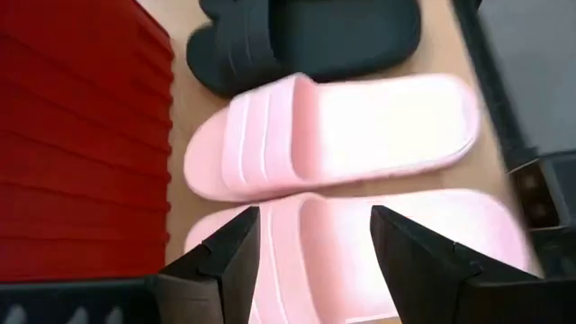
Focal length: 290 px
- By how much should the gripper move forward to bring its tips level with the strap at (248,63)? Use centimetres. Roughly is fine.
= 20
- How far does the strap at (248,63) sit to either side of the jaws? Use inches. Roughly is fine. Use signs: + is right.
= -2
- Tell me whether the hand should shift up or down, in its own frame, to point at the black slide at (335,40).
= up
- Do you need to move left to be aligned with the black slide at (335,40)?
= No.
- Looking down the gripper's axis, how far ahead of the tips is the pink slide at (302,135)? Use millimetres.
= 132
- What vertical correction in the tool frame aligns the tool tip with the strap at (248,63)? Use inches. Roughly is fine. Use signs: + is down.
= -2
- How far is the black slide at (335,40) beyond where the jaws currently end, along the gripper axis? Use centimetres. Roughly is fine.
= 20
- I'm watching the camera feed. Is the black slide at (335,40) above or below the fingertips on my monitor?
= Above.
